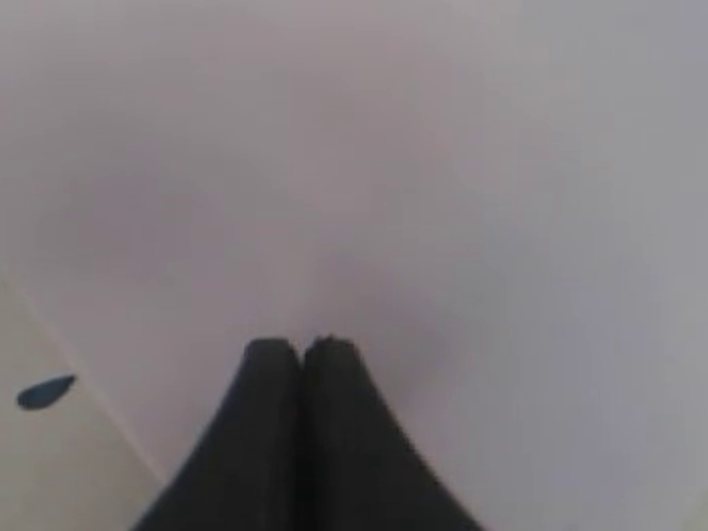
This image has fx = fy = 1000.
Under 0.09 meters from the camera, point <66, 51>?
no

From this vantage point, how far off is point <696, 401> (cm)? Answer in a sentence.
The depth of point <696, 401> is 16.0 centimeters.

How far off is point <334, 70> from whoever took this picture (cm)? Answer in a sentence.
Point <334, 70> has a depth from the camera of 14.7 centimeters.

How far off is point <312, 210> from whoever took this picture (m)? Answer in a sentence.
The depth of point <312, 210> is 0.141 meters.

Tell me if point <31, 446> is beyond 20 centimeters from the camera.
no

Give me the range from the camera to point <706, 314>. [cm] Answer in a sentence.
From the lens, point <706, 314> is about 16.4 centimeters away.

